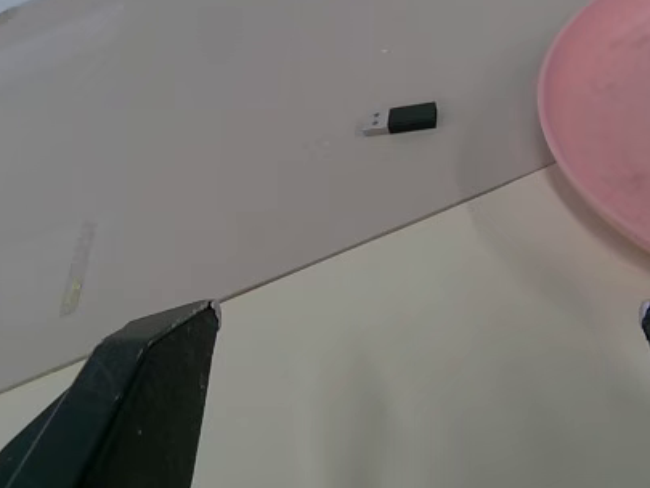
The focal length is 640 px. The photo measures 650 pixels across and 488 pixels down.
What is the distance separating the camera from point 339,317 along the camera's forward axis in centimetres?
24.2

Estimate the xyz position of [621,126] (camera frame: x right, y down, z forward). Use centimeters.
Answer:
(11.7, -4.7, 24.4)

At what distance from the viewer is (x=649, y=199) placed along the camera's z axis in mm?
215

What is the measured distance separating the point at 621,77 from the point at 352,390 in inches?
6.79

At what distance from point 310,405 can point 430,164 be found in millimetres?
121

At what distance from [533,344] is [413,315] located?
4.6cm

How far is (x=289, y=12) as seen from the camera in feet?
1.408

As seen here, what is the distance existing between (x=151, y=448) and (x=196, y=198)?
0.260 metres

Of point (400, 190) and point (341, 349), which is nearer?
point (341, 349)

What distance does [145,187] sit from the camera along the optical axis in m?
0.350

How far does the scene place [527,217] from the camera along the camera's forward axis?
0.791 ft

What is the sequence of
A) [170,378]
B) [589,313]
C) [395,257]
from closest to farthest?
[170,378], [589,313], [395,257]

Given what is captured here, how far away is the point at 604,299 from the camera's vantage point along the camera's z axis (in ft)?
0.673

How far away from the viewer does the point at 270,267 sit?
0.275m

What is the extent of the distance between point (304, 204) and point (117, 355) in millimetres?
220

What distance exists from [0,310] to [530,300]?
10.16 inches

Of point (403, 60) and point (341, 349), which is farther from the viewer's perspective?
point (403, 60)

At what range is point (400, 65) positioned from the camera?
13.35 inches

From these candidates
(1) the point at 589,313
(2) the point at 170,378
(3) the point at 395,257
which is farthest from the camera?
(3) the point at 395,257

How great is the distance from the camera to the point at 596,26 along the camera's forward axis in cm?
26.8

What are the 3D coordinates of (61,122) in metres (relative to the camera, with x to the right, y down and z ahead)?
(-0.172, -0.079, 0.437)

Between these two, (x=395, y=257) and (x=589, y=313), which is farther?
(x=395, y=257)

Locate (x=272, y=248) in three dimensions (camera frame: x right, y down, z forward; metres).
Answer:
(-0.023, 0.002, 0.282)
